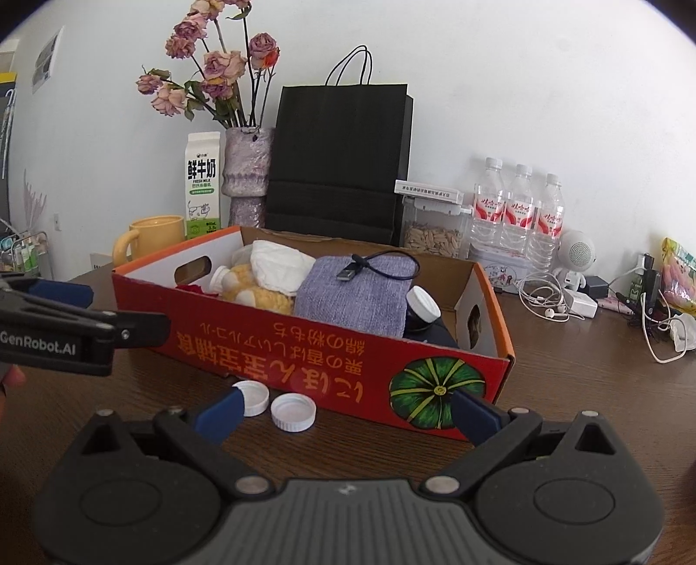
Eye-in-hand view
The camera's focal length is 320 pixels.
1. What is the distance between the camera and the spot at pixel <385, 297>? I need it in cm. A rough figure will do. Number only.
24
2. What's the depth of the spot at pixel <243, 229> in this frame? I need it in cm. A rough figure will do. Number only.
43
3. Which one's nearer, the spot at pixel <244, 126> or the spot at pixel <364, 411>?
spot at pixel <364, 411>
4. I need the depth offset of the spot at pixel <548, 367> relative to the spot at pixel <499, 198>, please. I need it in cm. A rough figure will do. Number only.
-23
